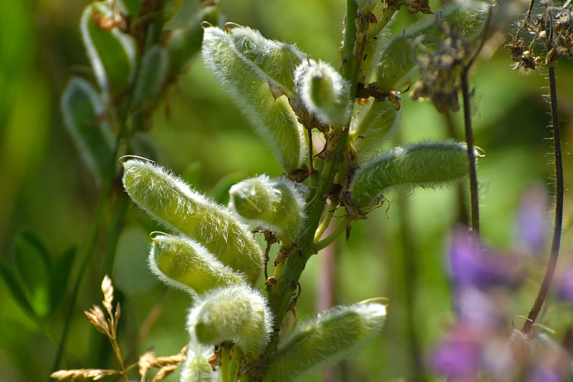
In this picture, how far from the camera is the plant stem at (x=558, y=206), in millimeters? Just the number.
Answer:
282
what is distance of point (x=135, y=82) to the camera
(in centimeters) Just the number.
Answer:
38.0
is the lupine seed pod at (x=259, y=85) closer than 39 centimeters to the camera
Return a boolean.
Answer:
true
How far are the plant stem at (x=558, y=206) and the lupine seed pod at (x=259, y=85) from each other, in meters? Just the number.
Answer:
0.087
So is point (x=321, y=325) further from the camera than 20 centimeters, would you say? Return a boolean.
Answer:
true
